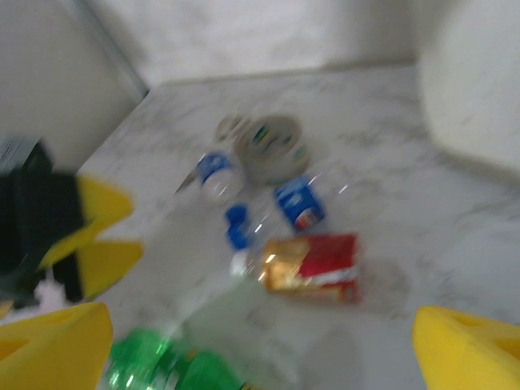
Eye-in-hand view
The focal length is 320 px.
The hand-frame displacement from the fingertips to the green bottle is one hundred two millimetres to the left, one hundred seventy-nine millimetres down and one hundred twenty-six millimetres forward.
